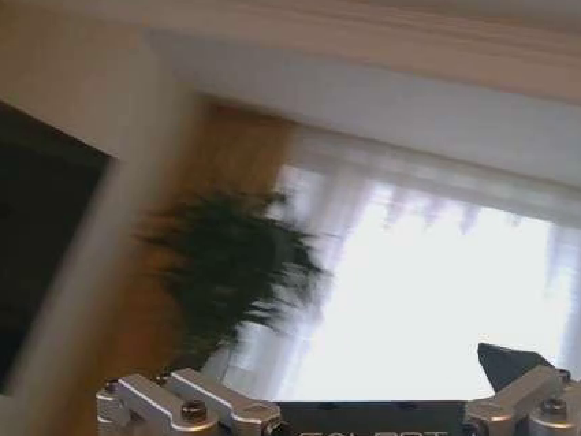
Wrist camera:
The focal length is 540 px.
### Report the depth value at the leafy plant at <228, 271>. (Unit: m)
Depth: 1.93 m.

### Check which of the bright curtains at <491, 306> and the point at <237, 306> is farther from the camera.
The bright curtains at <491, 306> is further.

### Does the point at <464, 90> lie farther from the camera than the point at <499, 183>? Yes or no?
No.

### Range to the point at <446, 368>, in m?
Somewhere near 2.39 m.

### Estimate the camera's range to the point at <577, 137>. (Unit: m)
About 1.95 m.

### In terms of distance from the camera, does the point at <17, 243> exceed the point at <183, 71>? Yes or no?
No.

